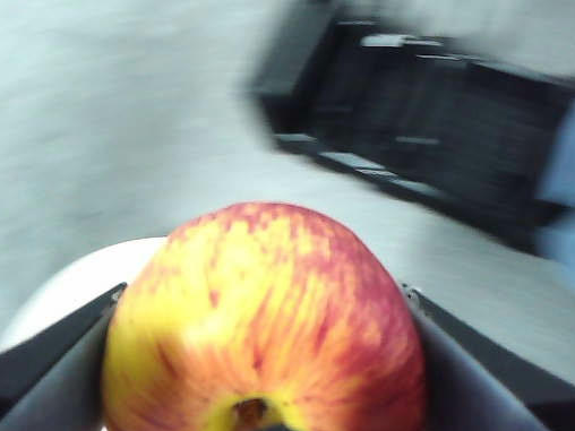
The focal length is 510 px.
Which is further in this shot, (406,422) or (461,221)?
(461,221)

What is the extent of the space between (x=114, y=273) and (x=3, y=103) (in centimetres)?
19.1

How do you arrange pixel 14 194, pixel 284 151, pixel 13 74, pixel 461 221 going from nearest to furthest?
pixel 461 221
pixel 284 151
pixel 14 194
pixel 13 74

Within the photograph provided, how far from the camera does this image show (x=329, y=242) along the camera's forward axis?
10.5 cm

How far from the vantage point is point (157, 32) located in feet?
1.350

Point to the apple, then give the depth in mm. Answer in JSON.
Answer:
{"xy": [265, 347], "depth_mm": 90}

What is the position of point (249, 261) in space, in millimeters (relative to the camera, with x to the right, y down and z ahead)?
(-7, 9, 96)

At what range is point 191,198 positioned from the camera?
0.363 metres

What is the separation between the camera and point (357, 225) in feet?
1.116

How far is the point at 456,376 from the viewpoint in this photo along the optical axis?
109 mm

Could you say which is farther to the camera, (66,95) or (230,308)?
(66,95)

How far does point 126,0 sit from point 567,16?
343 millimetres

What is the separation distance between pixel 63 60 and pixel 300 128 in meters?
0.220

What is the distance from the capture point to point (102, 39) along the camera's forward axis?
1.370 feet

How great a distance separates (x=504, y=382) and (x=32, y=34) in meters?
0.464

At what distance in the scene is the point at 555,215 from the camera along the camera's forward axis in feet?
0.967

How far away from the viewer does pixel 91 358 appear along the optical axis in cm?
10.8

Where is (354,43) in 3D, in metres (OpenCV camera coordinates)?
(0.047, -0.120, 0.353)
